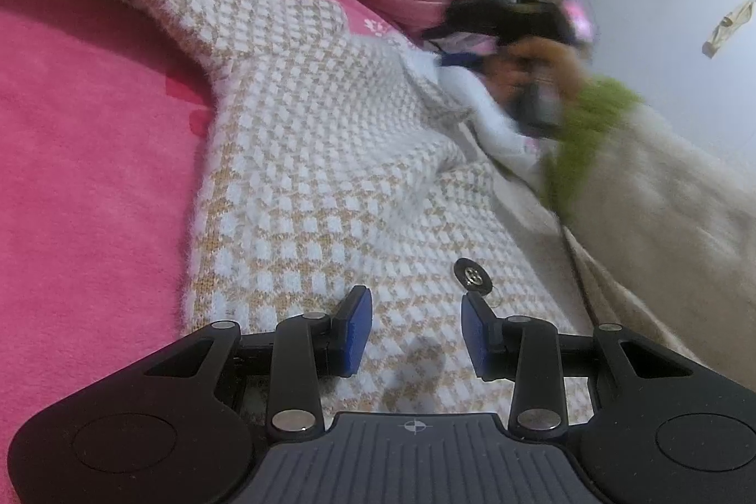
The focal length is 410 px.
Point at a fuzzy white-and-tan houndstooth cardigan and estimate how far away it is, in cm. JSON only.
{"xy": [315, 148], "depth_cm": 22.6}
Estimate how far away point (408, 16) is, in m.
0.708
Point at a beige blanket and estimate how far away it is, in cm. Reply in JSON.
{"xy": [341, 152], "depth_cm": 24.9}
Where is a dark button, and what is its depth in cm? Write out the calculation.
Pixel: (471, 274)
Opposite edges: (457, 260), (487, 294)
Size in the image = sqrt((487 - 457)^2 + (294 - 260)^2) = 45 px
Actual size ≈ 2.7 cm
Distance from the camera = focal length * actual size / size in the image = 410 * 2.7 / 45 = 24.6 cm
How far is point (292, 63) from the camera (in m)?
0.239
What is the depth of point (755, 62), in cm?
121.9
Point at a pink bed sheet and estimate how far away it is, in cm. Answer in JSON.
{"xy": [66, 148], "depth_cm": 10.9}
